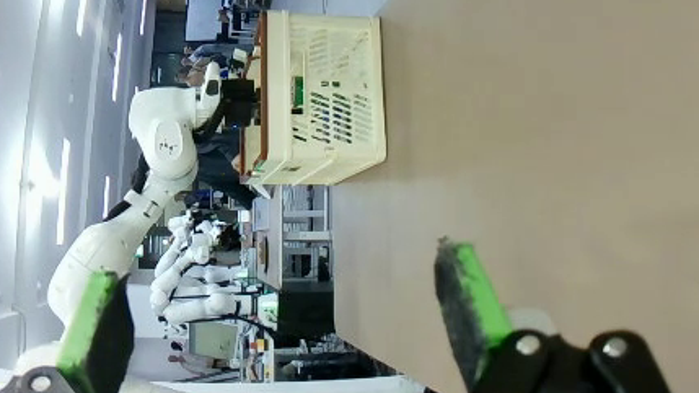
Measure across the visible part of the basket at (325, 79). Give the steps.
Real span ≈ 17.5 cm
Opposite edges: (266, 97), (383, 105)
Span in pixels = sqrt((383 - 266)^2 + (105 - 97)^2) = 117 px
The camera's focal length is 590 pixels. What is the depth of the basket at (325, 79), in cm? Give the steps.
Depth = focal length * real span / span in pixels = 590 * 17.5 / 117 = 88.2 cm
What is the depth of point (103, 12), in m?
4.495
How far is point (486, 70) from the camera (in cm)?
58.6
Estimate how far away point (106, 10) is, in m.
4.511
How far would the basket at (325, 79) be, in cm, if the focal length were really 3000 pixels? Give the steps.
Depth = focal length * real span / span in pixels = 3000 * 17.5 / 117 = 448.7 cm
